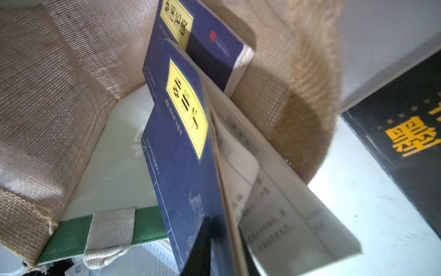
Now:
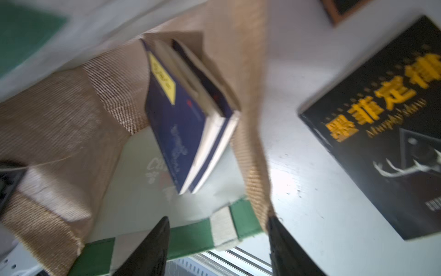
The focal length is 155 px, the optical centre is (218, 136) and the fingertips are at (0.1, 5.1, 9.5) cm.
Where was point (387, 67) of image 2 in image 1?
out of view
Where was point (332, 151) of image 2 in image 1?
[390, 170]
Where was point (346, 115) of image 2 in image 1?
[424, 118]
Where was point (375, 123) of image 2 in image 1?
out of view
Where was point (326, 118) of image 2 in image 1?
[387, 121]
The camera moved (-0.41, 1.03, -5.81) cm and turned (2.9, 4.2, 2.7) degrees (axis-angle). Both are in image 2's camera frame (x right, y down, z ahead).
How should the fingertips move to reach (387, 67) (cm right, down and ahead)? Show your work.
In image 1: out of view, so can't triangulate
Depth ≈ 17.6 cm
Right of the camera ≈ 19.2 cm
Down from the camera ≈ -7.4 cm
From the fingertips = (right, down, depth) - fingertips = (19.2, -7.4, 17.6) - (0.1, 5.1, 9.5) = (19.1, -12.5, 8.1) cm
Between the fingers? no
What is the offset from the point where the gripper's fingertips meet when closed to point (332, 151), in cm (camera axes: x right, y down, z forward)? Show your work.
In image 1: (390, 170)
Lens distortion: small
Corrected for the turn = (390, 170) rotated by (-2.9, -4.2, -2.7) degrees = (370, 168)
Parallax in x = 370 - 332 = 38 px
Pixels from centre = 370 - 218 = 152 px
Depth = (focal length * move right - pixels from centre * move ahead) / parallax = (155 * (-0.41) - 152 * (-5.81)) / 38 = (-63.55 - (-883.12)) / 38 = 819.57 / 38 = 21.6 cm
Right of the camera = (x - centre x) * depth / focal length = (332 - 218) * 21.6 / 155 = 15.9 cm
Down from the camera = (y - centre y) * depth / focal length = (151 - 136) * 21.6 / 155 = 2.1 cm
From the fingertips = (right, down, depth) - fingertips = (15.9, 2.1, 21.6) - (0.1, 5.1, 9.5) = (15.8, -3.0, 12.1) cm
Between the fingers? no
